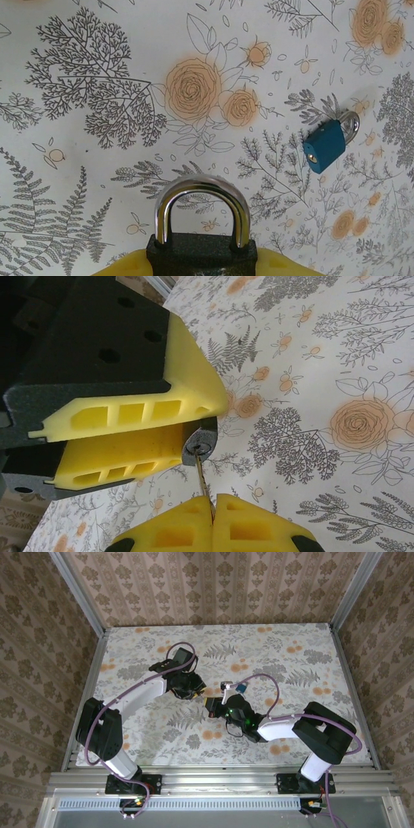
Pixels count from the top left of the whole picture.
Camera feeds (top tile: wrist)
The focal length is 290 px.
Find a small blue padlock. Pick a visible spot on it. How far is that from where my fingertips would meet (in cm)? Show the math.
Where the fingertips would meet: pixel (206, 266), depth ≈ 9.4 cm
Small blue padlock: pixel (326, 144), depth ≈ 25.0 cm
Forward = object depth − fingertip depth = 25.0 − 9.4 = 15.6 cm
Right of the fingertips ≈ 10.7 cm
Down from the fingertips ≈ -4.9 cm
Straight-line distance = √(forward² + right² + down²) = √(15.6² + 10.7² + (-4.9)²) = 19.5 cm
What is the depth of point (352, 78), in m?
0.26
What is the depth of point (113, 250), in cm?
20.1
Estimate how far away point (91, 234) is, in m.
0.19
